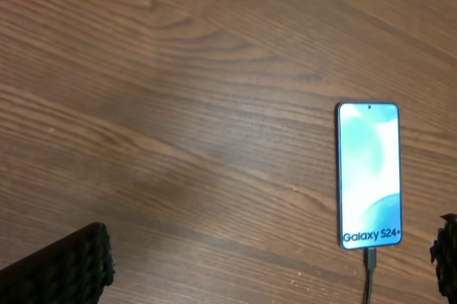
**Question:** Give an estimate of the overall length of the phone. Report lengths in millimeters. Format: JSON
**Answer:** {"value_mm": 157}

